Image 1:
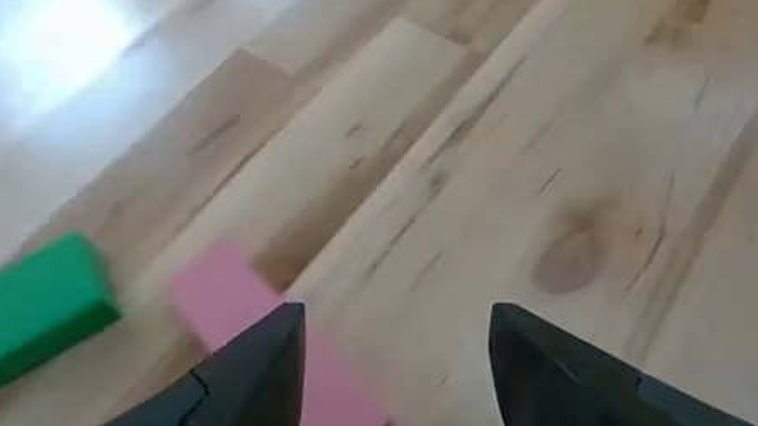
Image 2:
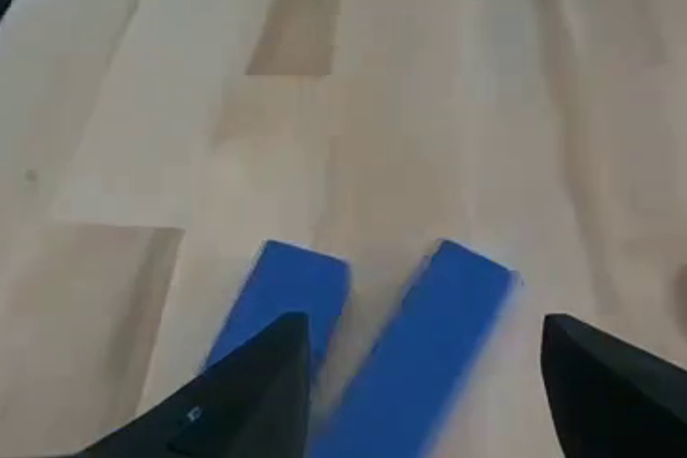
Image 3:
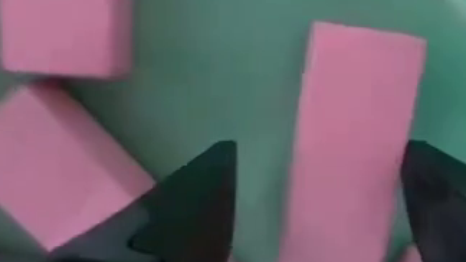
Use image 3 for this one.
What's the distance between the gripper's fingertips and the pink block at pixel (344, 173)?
approximately 10 millimeters
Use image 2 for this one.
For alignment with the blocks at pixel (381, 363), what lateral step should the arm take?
11 millimeters to the left
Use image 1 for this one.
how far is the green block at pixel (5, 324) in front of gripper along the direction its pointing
approximately 46 millimeters
